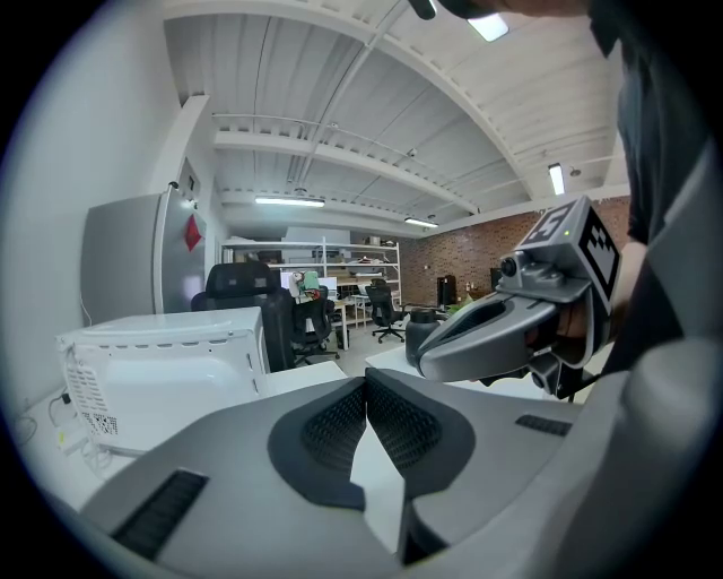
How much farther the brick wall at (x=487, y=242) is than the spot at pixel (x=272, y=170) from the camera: 1.65 meters.
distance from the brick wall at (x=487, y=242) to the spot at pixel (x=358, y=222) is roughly 3.46 meters
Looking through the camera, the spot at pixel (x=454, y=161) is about 2.20 meters away.
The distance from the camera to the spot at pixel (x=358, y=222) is 4.24 meters.
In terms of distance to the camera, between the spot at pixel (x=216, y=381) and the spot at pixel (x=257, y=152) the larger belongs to the spot at pixel (x=257, y=152).
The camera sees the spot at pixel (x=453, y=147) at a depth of 1.89 meters.
